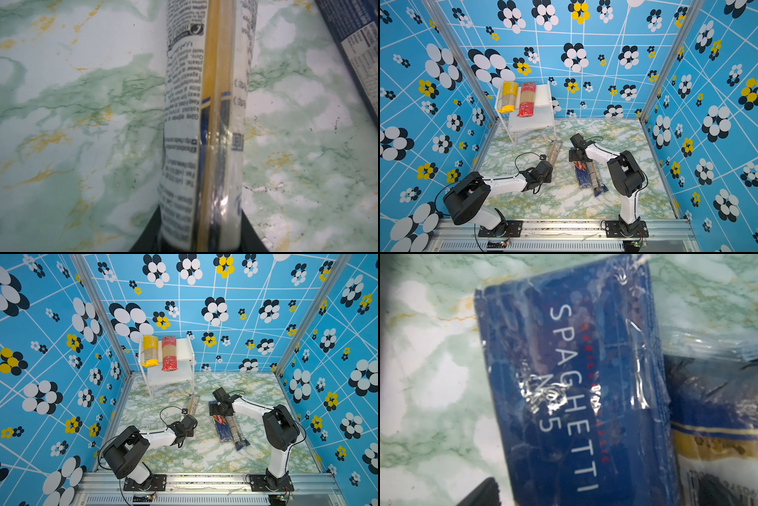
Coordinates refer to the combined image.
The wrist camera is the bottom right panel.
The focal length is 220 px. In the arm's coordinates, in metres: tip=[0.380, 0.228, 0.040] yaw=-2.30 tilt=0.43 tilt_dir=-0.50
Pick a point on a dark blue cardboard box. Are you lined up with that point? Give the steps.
Dark blue cardboard box: at (591, 394)
Spot straight below the gripper: (595, 489)
Offset right in the image ≈ 0.000 m
Offset up in the image ≈ 0.040 m
Image right, in the arm's axes = (cos(yaw), sin(yaw)) = (cos(-2.30), sin(-2.30)) = (-0.666, -0.746)
Image up, in the arm's axes = (-sin(yaw), cos(yaw)) = (0.746, -0.666)
Move = offset right × image right + offset up × image up = 0.000 × (-0.666, -0.746) + 0.040 × (0.746, -0.666) = (0.030, -0.027) m
New position = tip + move = (0.380, 0.228) + (0.030, -0.027) = (0.410, 0.201) m
Length of the move = √(0.030² + (-0.027)²) = 0.040 m
Lined up (within 0.02 m)? 0.040 ≥ 0.02, so no
